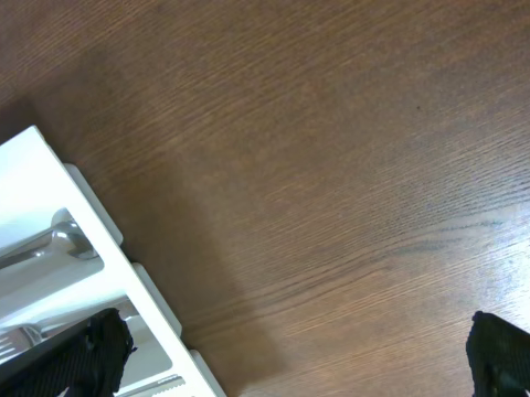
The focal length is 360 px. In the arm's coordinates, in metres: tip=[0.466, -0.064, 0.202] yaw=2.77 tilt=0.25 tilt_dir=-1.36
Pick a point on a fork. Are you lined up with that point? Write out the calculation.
Fork: pixel (13, 342)
Going straight down, the gripper lands at: (332, 184)
Error right in the picture ≈ -0.335 m
Error up in the picture ≈ -0.184 m
Picture right, in the arm's axes = (cos(yaw), sin(yaw)) = (cos(2.77), sin(2.77)) = (-0.932, 0.363)
Picture up, in the arm's axes = (-sin(yaw), cos(yaw)) = (-0.363, -0.932)
Move = error right × picture right + error up × picture up = -0.335 × (-0.932, 0.363) + (-0.184) × (-0.363, -0.932) = (0.379, 0.050) m
New position = tip + move = (0.466, -0.064) + (0.379, 0.050) = (0.845, -0.014) m
Distance to move = √(0.379² + 0.050²) = 0.382 m
Lined up (within 0.02 m)? 0.382 ≥ 0.02, so no
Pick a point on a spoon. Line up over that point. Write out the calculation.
Spoon: pixel (62, 238)
Going straight down, the gripper lands at: (332, 184)
Error right in the picture ≈ -0.257 m
Error up in the picture ≈ -0.062 m
Picture right, in the arm's axes = (cos(yaw), sin(yaw)) = (cos(2.77), sin(2.77)) = (-0.932, 0.363)
Picture up, in the arm's axes = (-sin(yaw), cos(yaw)) = (-0.363, -0.932)
Move = error right × picture right + error up × picture up = -0.257 × (-0.932, 0.363) + (-0.062) × (-0.363, -0.932) = (0.262, -0.036) m
New position = tip + move = (0.466, -0.064) + (0.262, -0.036) = (0.728, -0.100) m
Distance to move = √(0.262² + (-0.036)²) = 0.264 m
Already lined up (within 0.02 m)? 0.264 ≥ 0.02, so no
